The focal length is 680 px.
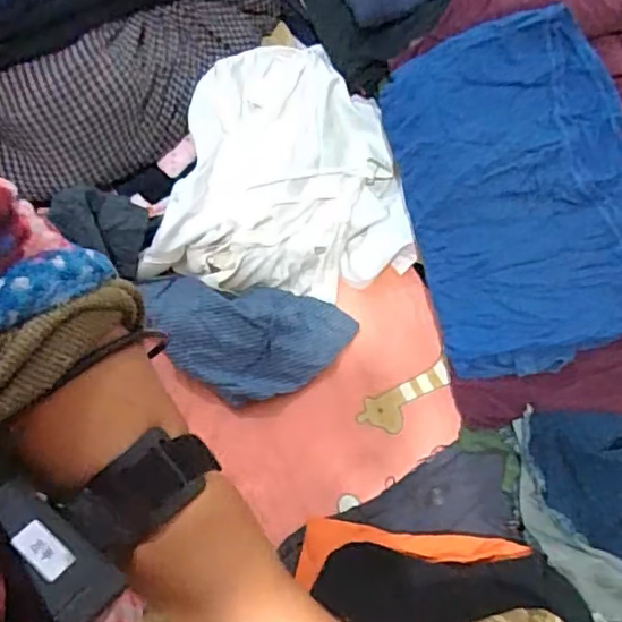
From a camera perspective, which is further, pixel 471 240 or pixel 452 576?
pixel 471 240

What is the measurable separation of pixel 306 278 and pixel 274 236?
3.72 inches

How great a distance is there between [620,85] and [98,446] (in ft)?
2.62

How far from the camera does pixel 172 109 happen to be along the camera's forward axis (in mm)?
1047

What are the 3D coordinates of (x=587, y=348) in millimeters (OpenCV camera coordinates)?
(345, 47, 842)

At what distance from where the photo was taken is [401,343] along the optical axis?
3.319ft

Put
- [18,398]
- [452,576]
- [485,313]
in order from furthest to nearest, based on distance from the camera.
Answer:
[485,313] > [452,576] > [18,398]

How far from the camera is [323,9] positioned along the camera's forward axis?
1.17 meters

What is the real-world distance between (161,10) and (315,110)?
288 millimetres

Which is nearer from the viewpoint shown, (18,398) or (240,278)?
(18,398)

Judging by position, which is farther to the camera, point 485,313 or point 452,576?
point 485,313

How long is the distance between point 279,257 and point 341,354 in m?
0.17

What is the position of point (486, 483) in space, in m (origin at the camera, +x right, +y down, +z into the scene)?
(0.232, 0.228, 0.892)

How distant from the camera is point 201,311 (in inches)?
38.35

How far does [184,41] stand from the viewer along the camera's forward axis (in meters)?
1.08

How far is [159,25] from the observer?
3.432 feet

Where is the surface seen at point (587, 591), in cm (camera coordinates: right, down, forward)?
(30.9, 31.4, 75.1)

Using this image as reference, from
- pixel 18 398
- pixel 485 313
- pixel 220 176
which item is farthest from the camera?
pixel 220 176

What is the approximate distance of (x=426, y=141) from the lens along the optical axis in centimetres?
92.7

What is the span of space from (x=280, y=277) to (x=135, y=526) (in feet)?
2.48

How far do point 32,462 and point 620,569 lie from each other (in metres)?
0.69

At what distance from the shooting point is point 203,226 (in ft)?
3.24

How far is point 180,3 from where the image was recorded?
1062 millimetres
